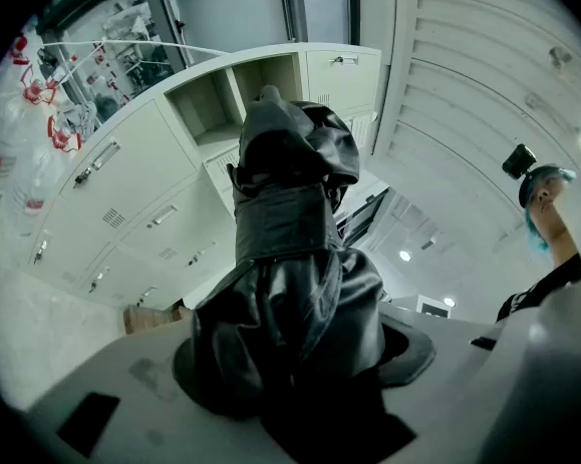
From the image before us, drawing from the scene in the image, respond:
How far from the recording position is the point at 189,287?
33.35 inches

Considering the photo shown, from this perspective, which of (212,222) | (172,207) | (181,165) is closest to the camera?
(181,165)

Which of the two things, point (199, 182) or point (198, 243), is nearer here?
point (199, 182)

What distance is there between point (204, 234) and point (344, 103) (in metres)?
0.880

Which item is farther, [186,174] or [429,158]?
[429,158]

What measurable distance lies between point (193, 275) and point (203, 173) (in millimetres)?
617

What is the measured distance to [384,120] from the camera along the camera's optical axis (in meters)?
1.299

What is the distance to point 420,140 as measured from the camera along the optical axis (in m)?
1.200

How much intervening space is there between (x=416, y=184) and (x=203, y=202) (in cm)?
225.9

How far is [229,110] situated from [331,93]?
0.445 metres

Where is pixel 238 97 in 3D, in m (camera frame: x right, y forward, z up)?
(-0.179, 0.388, 0.439)

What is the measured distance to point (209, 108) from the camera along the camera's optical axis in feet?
1.926

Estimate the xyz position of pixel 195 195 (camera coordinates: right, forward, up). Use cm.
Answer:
(-35.2, 50.6, 13.1)

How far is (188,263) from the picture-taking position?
0.710 metres

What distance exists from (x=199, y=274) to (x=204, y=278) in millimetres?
64

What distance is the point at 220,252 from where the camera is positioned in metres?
0.802

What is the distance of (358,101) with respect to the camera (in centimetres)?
55.7

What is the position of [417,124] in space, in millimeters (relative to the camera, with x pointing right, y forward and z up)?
(1374, 1112, 1185)

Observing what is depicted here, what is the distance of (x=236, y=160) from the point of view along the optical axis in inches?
18.42

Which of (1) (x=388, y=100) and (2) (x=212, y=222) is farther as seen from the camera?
(1) (x=388, y=100)

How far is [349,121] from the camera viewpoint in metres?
0.632

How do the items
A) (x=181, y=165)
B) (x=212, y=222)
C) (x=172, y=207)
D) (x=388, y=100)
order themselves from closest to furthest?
(x=181, y=165), (x=172, y=207), (x=212, y=222), (x=388, y=100)

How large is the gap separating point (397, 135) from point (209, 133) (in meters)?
2.028
